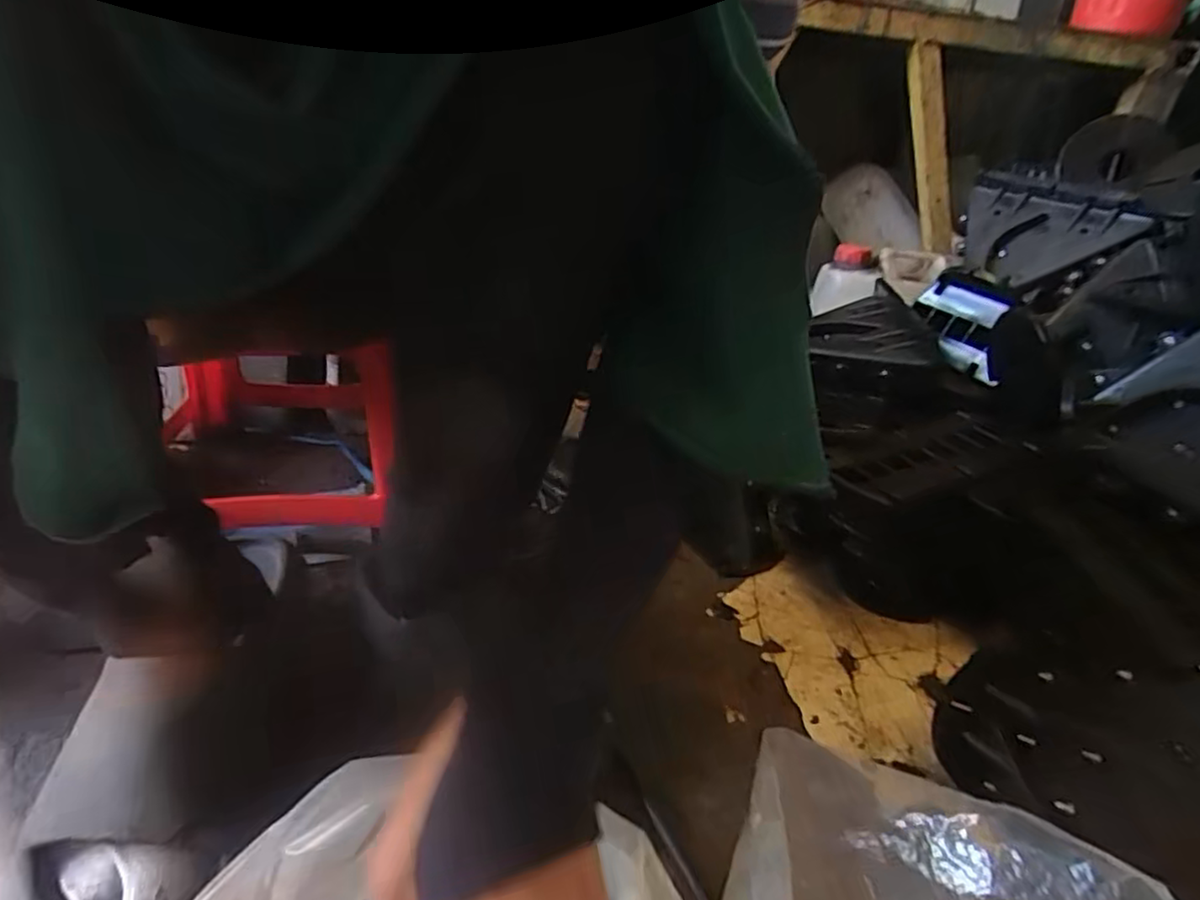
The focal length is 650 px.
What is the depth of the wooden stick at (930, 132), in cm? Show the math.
Endpoints: (923, 39), (935, 252)
True span ≈ 28.7 cm
Apparent span = √((935 - 923)² + (252 - 39)²) = 213 px
Depth = focal length · true span / apparent span = 650 · 28.7 / 213 = 87.6 cm
